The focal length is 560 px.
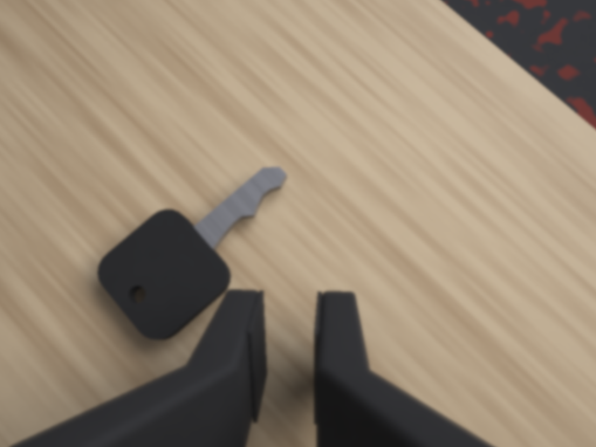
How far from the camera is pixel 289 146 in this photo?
136 millimetres

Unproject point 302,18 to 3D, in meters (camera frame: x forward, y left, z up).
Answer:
(0.144, -0.001, 0.052)

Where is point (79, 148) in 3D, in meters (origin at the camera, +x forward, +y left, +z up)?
(0.142, 0.054, 0.018)

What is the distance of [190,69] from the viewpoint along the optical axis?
0.471 feet

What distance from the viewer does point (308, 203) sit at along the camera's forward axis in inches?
5.23

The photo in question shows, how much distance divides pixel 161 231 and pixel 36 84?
0.053 m

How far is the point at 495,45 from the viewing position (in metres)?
0.139

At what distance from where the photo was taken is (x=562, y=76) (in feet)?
0.444

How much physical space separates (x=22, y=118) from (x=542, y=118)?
12.8 cm

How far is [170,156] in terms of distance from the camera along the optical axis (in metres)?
0.139

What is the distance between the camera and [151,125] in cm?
14.1

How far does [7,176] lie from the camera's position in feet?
0.465

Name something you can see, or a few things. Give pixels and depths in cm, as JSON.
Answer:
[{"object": "key", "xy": [179, 260], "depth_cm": 12.9}]

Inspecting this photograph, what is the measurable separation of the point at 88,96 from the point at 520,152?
4.21 inches

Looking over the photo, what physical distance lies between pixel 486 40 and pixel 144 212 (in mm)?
93
